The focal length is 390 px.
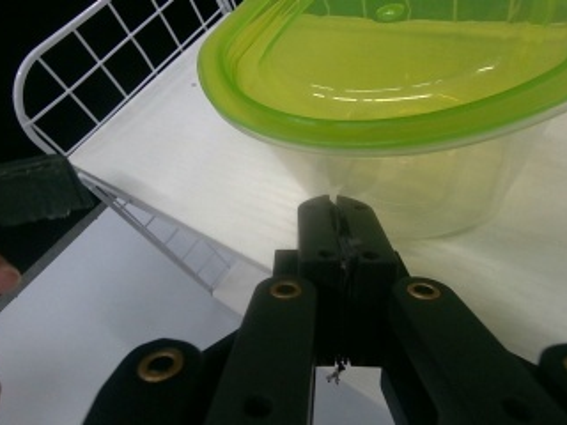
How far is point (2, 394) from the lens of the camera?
0.391 meters

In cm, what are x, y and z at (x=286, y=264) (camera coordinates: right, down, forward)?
(0.1, 1.2, 8.6)

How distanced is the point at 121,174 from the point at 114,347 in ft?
0.827

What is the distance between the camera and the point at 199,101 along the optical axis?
21.7cm

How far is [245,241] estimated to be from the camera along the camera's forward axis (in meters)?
0.146

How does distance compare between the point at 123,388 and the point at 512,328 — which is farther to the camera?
the point at 512,328

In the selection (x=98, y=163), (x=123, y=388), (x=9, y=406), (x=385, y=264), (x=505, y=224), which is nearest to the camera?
(x=123, y=388)

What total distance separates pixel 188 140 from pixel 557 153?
159mm

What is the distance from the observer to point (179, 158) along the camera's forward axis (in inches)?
7.53

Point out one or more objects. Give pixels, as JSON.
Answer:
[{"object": "green lid", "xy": [424, 80]}]

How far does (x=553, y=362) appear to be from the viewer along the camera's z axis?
0.054m

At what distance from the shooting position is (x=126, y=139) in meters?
0.218

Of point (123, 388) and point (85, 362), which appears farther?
point (85, 362)

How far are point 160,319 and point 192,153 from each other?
246 millimetres

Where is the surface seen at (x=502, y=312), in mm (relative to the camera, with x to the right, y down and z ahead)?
(61, 28, 104)

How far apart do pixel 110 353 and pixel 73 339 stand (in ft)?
0.181

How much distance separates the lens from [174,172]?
7.32 inches

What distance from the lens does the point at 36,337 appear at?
0.421m
